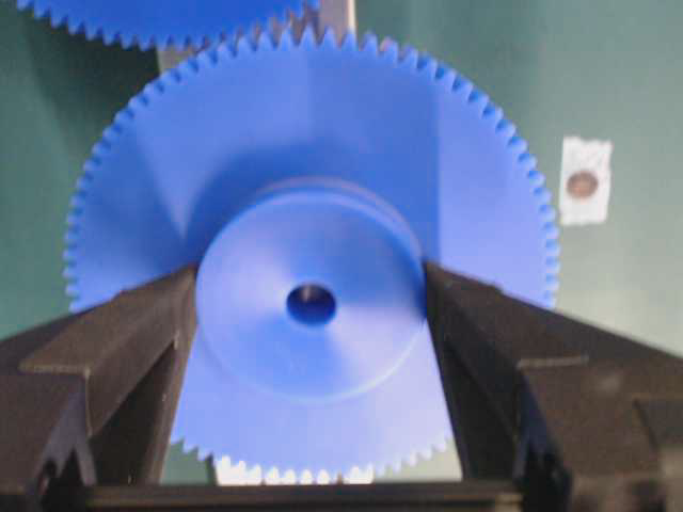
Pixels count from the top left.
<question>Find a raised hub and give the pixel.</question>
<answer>[310, 353]</answer>
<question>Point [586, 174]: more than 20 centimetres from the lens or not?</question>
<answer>yes</answer>
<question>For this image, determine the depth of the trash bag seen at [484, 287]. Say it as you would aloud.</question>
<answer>not in the image</answer>
